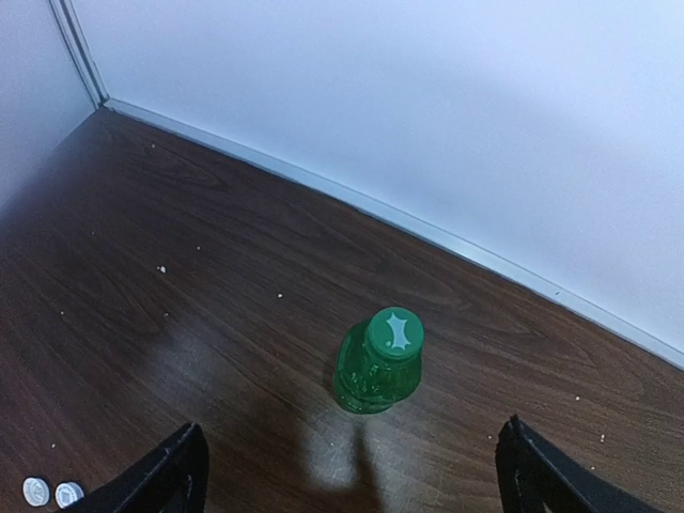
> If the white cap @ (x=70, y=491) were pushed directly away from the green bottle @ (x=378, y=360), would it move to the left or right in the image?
left
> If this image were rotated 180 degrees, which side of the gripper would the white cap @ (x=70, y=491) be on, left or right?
right
